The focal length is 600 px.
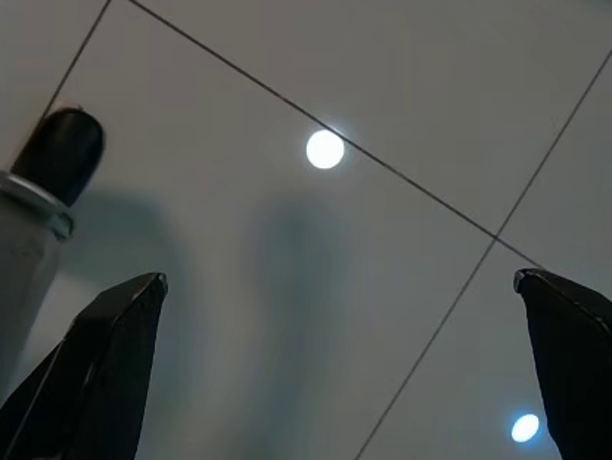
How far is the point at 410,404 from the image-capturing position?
0.866m

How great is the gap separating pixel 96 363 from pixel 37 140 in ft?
1.812

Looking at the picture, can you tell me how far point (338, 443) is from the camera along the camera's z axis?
2.788 ft

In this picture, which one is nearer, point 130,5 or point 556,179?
point 130,5

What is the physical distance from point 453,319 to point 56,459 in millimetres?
817

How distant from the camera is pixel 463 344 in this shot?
864mm

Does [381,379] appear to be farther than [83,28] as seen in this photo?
Yes

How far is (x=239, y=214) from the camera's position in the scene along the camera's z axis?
689 mm

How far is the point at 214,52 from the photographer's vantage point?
0.628 meters

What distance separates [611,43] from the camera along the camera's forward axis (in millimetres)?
820

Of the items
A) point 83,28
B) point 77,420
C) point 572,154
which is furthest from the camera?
point 572,154

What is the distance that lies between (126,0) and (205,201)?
223 mm

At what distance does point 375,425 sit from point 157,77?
55.2cm

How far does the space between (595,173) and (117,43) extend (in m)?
0.659

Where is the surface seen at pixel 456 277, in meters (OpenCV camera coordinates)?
(0.203, 0.064, 0.829)

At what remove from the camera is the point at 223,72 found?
637 millimetres

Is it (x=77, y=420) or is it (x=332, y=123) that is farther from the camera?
(x=332, y=123)

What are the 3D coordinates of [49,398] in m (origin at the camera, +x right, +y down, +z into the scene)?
(-0.032, 0.021, 0.075)

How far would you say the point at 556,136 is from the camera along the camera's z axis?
2.696ft

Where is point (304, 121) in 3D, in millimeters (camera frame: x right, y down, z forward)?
(-2, -123, 684)

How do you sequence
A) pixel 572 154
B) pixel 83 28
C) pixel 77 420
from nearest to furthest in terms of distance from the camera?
pixel 77 420
pixel 83 28
pixel 572 154

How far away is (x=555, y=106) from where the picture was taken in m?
0.813

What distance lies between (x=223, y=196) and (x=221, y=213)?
19 mm
